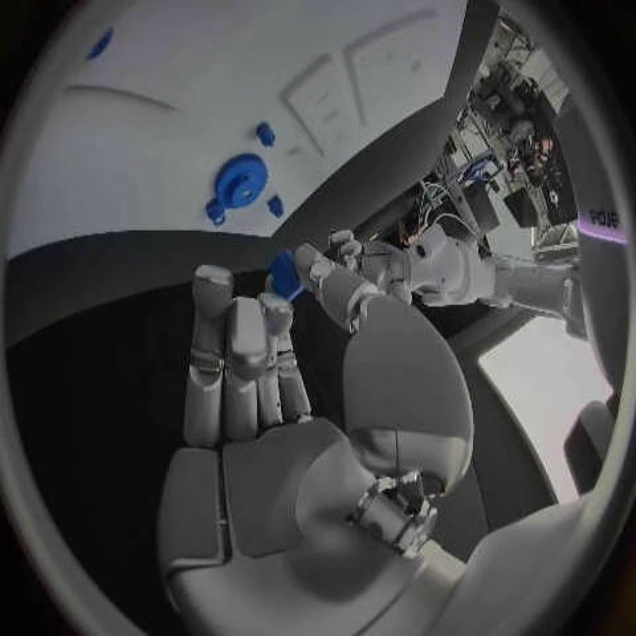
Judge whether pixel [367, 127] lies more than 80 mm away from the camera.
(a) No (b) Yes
b
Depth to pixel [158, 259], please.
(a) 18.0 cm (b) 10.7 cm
a
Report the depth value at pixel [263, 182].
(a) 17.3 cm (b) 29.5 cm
a
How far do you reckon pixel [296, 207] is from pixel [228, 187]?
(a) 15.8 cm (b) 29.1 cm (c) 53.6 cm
a
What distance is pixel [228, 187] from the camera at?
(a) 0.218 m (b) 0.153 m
b
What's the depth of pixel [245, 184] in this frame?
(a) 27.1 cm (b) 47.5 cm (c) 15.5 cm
c
